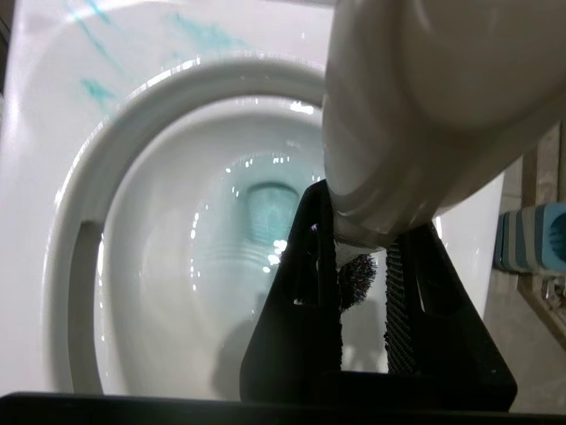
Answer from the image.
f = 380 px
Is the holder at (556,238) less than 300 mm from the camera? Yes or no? No.
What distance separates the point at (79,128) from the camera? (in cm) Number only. 29.0
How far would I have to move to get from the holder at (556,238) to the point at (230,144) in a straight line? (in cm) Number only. 48.9
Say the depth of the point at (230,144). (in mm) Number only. 395
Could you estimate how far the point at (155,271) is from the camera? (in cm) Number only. 38.8
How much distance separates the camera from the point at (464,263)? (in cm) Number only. 28.0
